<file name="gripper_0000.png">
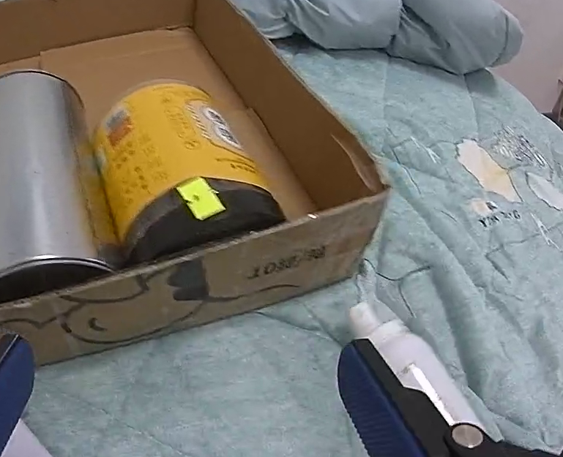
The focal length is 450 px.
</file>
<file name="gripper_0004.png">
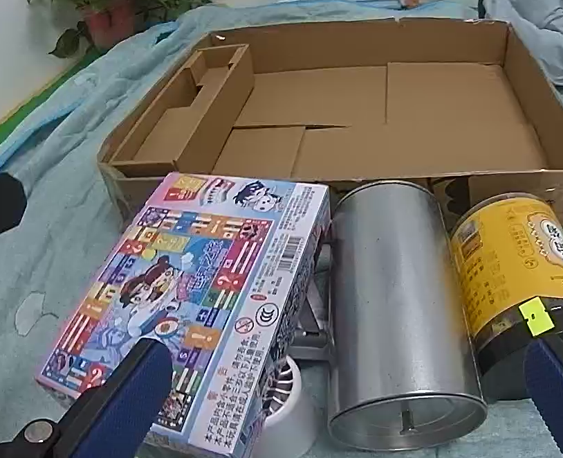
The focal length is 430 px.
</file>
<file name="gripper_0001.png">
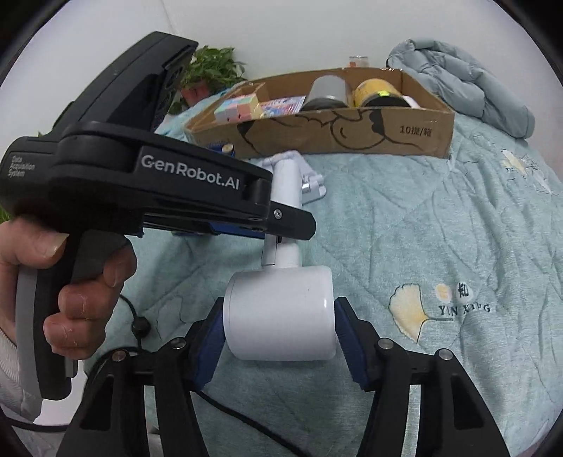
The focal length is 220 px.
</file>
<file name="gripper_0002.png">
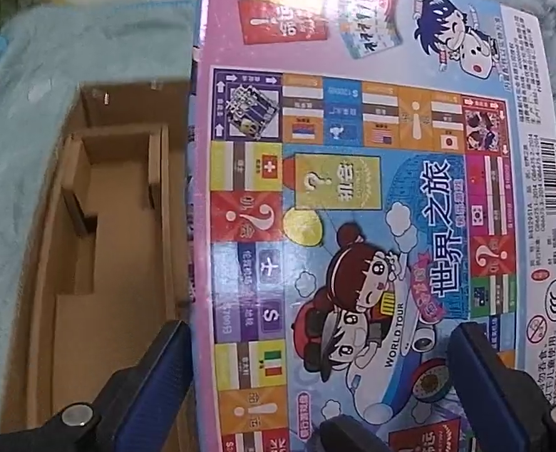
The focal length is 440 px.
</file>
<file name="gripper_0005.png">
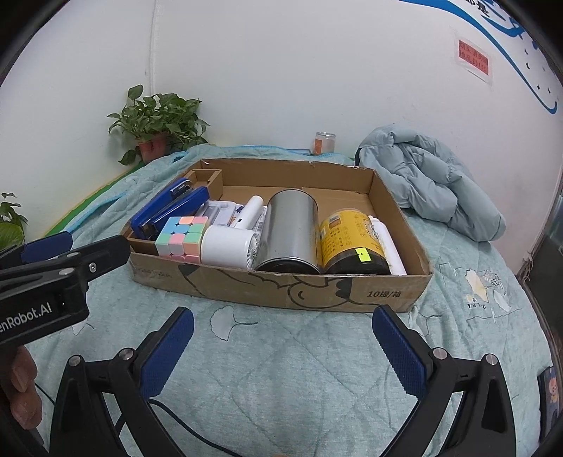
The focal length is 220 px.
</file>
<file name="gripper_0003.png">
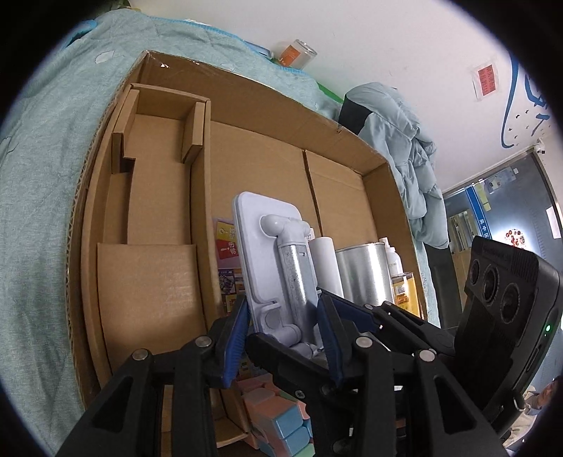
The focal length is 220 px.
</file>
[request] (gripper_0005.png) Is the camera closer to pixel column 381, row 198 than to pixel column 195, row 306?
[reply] no
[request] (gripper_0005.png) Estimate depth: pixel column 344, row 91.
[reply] I'd say 705 millimeters.
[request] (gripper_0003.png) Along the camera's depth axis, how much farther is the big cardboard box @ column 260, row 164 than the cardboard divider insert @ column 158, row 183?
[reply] Something like 123 millimeters.
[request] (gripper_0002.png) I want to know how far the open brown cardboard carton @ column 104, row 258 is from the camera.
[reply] Its depth is about 265 millimeters.
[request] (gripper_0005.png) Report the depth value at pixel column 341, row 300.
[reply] Around 245 millimeters.
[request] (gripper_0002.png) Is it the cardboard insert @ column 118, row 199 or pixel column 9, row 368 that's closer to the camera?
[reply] Should be pixel column 9, row 368.
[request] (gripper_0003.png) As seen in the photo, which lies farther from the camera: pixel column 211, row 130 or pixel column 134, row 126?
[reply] It would be pixel column 211, row 130.
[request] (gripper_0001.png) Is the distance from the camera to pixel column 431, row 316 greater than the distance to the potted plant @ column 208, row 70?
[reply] no
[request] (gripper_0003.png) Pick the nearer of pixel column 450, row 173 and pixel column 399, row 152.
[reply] Looks like pixel column 399, row 152.
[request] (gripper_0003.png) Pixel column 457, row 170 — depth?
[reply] Maybe 1399 millimeters.
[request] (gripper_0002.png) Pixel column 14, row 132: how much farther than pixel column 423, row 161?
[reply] My estimate is 280 millimeters.
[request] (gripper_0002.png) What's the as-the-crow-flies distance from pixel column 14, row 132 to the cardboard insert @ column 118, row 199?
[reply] roughly 216 millimeters
